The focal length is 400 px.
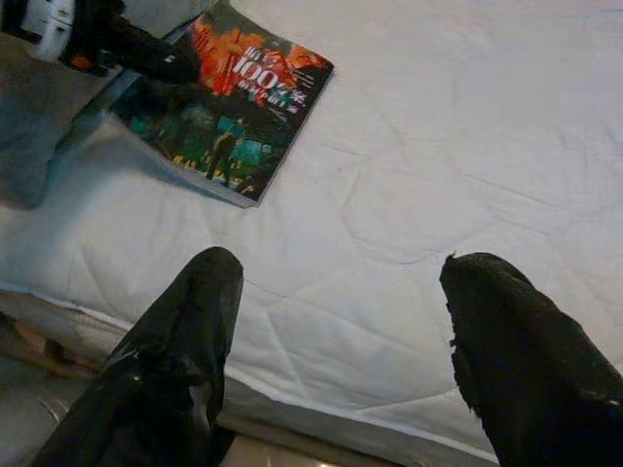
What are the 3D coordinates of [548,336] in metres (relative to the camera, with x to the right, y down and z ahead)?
(0.040, 0.018, 0.065)

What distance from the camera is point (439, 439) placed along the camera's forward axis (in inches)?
12.35

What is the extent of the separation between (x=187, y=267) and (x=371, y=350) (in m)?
0.229

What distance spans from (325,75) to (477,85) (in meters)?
0.151

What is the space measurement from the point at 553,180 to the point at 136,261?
1.148ft

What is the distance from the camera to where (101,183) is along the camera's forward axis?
1.154ft

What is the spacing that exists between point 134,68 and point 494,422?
12.88 inches

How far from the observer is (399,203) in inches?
12.49

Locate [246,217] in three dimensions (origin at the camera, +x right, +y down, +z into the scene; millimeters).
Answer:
(-53, -9, 323)

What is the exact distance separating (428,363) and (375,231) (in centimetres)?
10.5

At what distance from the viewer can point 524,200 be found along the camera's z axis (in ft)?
1.016

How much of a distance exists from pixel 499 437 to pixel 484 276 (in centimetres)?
3.1

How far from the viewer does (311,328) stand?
0.298 metres

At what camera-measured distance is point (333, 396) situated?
31.3cm

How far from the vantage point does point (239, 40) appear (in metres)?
0.398

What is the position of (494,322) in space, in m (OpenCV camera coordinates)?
(0.036, 0.018, 0.076)

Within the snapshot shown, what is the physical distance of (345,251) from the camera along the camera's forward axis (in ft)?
0.995

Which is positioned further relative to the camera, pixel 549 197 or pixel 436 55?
pixel 436 55

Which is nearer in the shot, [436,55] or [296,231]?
[296,231]

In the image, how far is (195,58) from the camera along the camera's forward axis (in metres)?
0.382

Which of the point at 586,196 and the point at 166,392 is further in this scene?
the point at 586,196

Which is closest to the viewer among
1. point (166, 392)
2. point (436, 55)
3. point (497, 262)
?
point (166, 392)

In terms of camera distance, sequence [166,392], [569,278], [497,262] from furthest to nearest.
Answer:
[569,278] > [497,262] > [166,392]
